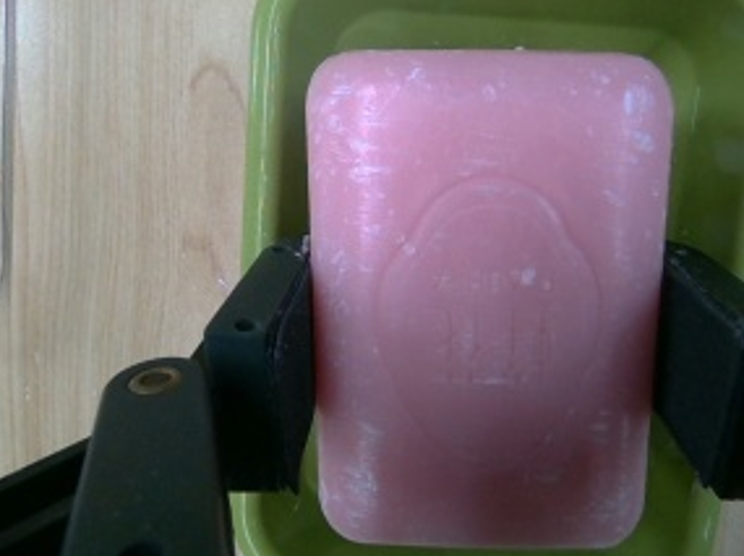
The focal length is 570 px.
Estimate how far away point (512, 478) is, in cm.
8.4
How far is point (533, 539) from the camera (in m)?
0.086
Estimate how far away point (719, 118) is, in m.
0.100
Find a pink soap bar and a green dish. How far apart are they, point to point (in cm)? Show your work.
Pink soap bar: at (492, 152), depth ≈ 7.3 cm
Green dish: at (698, 14), depth ≈ 9.5 cm
Gap in the image plane ≈ 4.7 cm
Depth gap = 9.5 - 7.3 = 2.2 cm
Total distance = √(gap in the image plane² + depth gap²) = √(4.7² + 2.2²) = 5.2 cm
